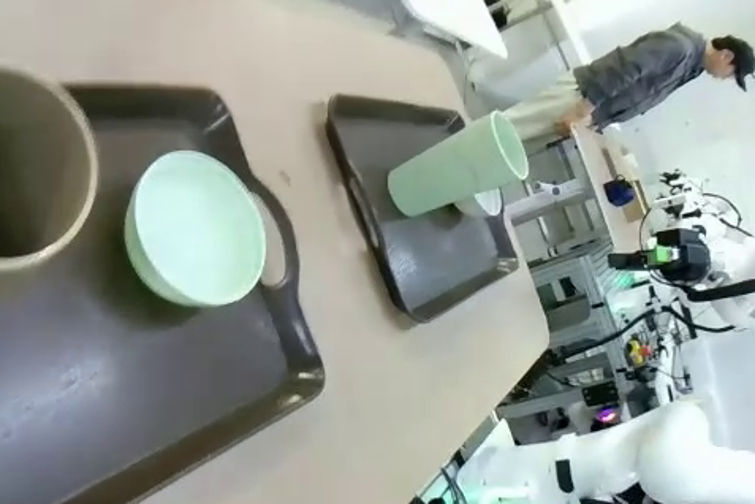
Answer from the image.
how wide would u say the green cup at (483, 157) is ~7.1 centimeters
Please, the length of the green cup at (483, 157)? ~17.8 centimeters
